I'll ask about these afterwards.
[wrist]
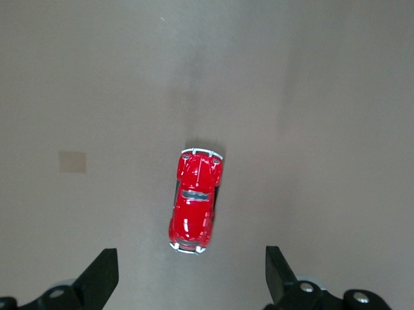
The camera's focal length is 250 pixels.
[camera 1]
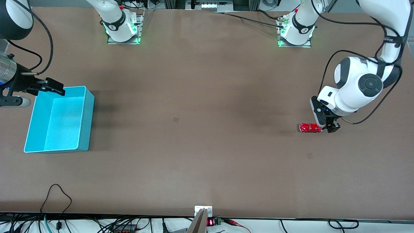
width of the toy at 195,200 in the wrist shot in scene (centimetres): 4.1
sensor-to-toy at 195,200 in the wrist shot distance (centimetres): 24.5
